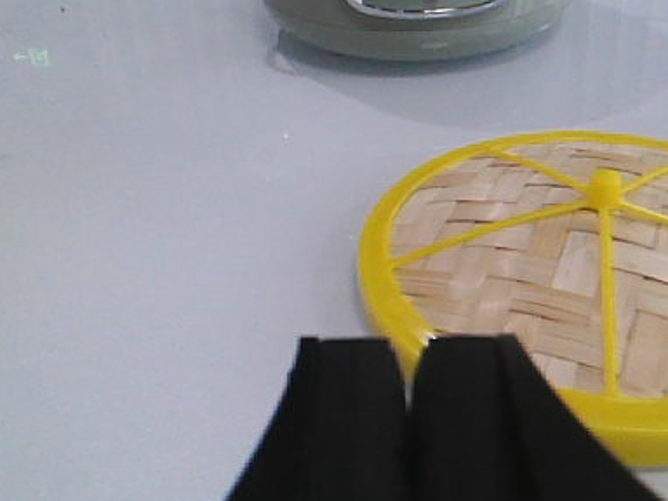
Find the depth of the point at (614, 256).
I'd say 34.8 centimeters.
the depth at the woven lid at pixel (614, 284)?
Its depth is about 33.8 centimeters.
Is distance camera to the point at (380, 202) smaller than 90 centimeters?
yes
